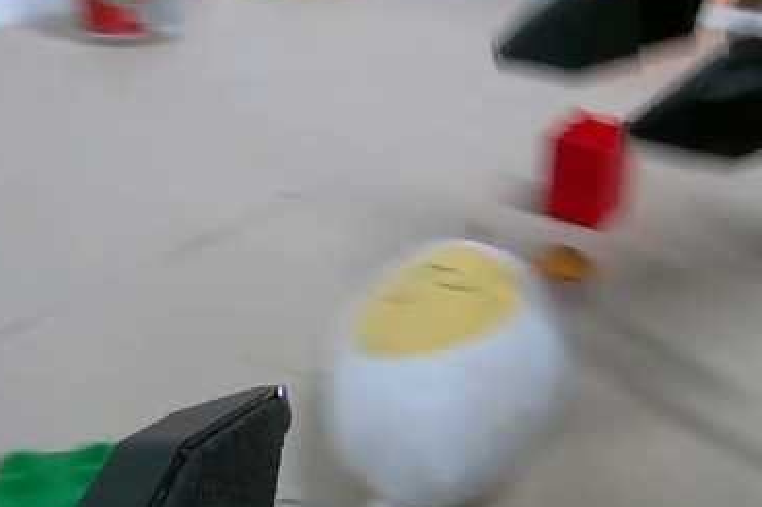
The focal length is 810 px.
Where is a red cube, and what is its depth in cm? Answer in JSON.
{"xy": [587, 180], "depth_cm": 34.2}
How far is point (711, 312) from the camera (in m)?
0.303
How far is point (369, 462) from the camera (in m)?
0.195
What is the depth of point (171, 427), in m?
0.082
